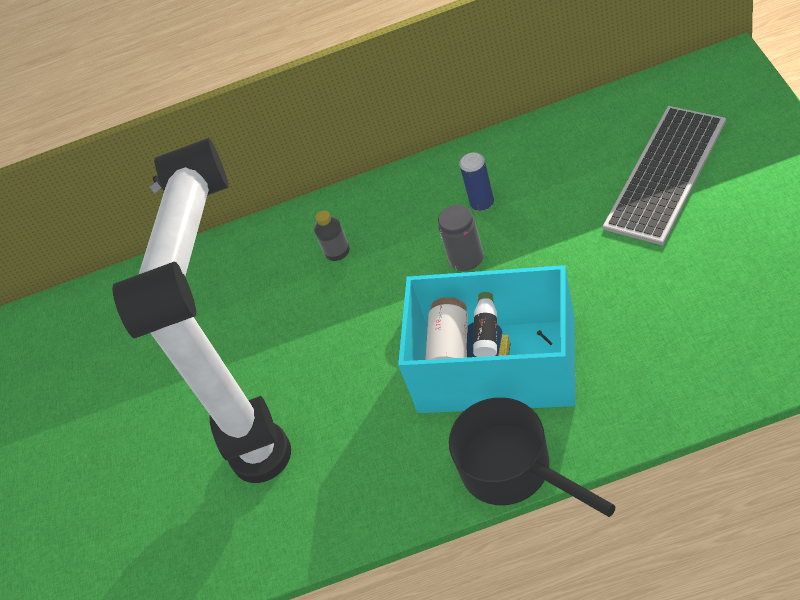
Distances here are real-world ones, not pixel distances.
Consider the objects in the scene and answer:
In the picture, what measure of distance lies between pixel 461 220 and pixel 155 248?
0.697 meters

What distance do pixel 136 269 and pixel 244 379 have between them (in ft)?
1.438

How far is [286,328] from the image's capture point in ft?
7.897

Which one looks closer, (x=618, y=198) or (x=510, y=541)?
(x=618, y=198)

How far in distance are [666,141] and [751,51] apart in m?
0.329

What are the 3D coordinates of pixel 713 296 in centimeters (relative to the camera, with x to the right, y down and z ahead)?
(60.2, -0.7, 222.1)

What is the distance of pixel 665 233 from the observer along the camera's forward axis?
2317 mm

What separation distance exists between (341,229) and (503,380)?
0.552 meters

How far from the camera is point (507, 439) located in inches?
83.95

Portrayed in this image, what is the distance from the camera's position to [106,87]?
4145mm

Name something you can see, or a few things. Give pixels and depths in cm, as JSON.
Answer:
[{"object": "bottle", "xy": [485, 326], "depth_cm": 211.8}]

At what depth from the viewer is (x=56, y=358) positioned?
8.199 ft

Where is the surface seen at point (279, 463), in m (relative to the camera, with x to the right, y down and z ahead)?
(-0.227, 0.308, 2.181)

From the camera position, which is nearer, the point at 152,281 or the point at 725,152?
the point at 152,281

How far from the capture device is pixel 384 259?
96.80 inches

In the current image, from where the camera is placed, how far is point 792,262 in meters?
2.227

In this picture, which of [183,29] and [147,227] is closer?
[147,227]

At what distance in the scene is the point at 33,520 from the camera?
2.264m
